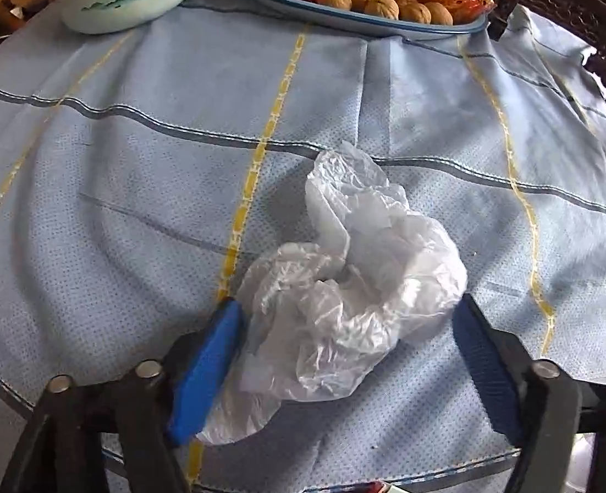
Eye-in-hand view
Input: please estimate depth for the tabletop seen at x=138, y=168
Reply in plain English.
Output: Estimated at 15.2 cm.
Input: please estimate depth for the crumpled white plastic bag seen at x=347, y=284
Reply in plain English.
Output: Estimated at 11.1 cm.
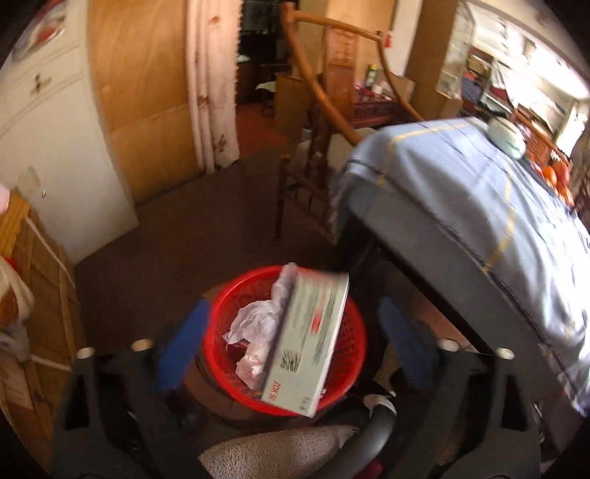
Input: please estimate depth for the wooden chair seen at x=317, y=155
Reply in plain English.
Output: Estimated at 61.9 cm.
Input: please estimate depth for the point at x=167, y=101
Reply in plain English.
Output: Estimated at 101.4 cm.
